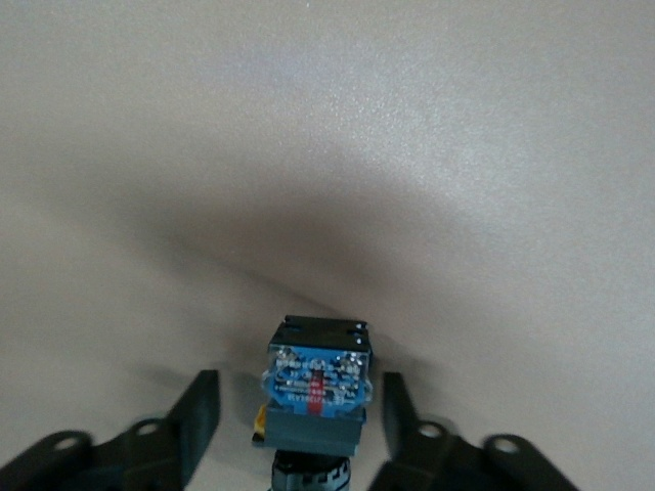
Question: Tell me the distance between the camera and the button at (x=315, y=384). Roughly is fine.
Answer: ~12 cm.

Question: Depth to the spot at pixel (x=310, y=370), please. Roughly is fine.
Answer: ~12 cm.

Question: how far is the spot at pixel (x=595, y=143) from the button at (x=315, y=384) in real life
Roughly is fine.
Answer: ~13 cm.

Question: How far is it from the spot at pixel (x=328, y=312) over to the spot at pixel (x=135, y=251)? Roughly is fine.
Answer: ~8 cm.

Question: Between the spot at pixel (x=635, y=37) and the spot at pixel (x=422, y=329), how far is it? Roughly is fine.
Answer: ~12 cm.

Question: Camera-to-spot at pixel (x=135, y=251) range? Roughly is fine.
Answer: ~15 cm.

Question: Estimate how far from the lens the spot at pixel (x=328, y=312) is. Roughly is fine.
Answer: ~15 cm.

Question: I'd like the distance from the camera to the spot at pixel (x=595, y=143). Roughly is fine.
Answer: ~14 cm.

